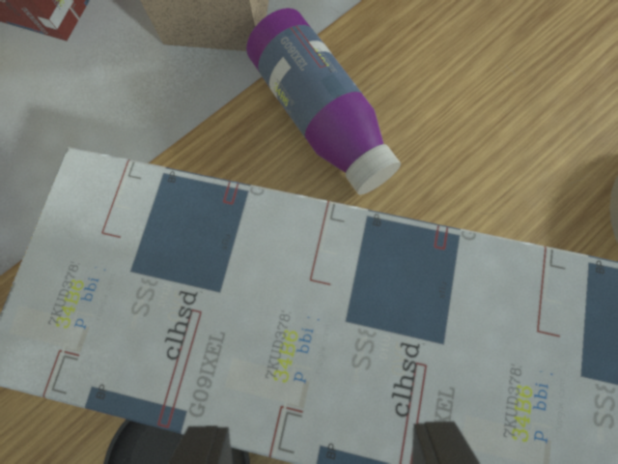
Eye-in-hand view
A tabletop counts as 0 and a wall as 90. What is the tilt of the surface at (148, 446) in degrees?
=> about 0 deg
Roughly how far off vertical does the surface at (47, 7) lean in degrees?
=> about 0 deg
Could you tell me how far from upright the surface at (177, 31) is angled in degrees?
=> about 0 deg
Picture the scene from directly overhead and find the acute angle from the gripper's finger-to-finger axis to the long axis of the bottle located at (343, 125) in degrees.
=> about 59 deg
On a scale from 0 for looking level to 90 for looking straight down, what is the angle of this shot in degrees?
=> about 75 deg
